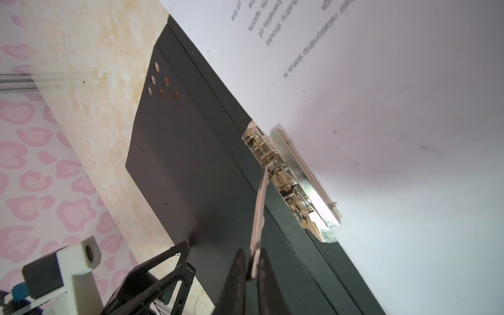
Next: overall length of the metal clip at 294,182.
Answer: Roughly 9.6 centimeters
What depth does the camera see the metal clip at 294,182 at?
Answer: Roughly 12.2 centimeters
